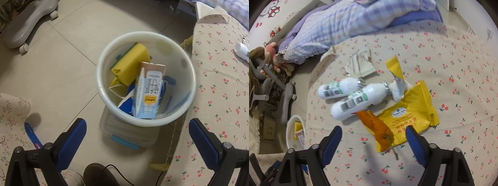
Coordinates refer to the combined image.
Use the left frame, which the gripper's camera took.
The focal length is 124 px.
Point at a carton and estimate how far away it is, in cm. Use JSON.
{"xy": [149, 91], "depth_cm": 24.8}
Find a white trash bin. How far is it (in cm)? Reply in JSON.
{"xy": [184, 105], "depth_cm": 20.0}
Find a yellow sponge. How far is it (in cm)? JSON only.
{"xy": [131, 61], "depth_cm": 24.8}
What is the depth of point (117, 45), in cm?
23.5
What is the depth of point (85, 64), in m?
0.541
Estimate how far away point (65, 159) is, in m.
0.061
